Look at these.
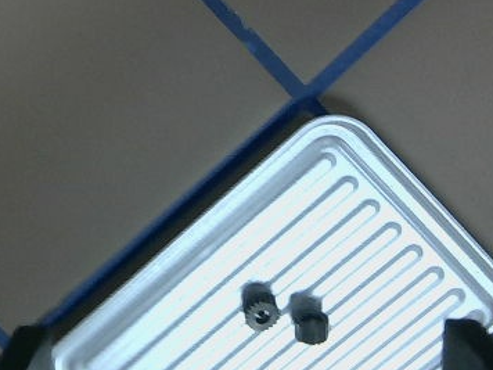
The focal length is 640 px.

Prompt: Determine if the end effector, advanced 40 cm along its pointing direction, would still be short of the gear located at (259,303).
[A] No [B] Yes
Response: [A] No

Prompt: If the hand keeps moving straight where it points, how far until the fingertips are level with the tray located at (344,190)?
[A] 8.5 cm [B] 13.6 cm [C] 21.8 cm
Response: [C] 21.8 cm

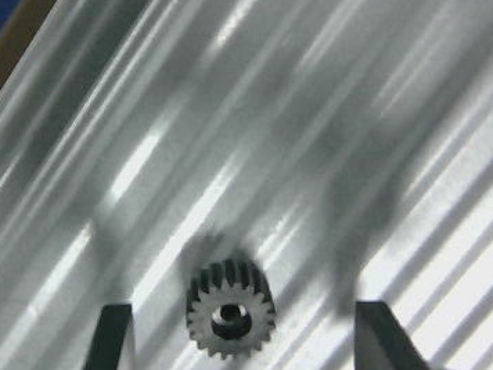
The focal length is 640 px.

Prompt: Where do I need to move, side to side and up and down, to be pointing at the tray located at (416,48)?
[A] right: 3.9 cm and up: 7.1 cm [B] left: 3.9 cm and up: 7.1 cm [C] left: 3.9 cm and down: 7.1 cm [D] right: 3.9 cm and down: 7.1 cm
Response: [A] right: 3.9 cm and up: 7.1 cm

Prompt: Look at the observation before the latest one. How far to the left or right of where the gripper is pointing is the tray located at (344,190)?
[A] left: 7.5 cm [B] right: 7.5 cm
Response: [B] right: 7.5 cm

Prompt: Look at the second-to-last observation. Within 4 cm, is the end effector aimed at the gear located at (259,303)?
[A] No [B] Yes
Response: [A] No

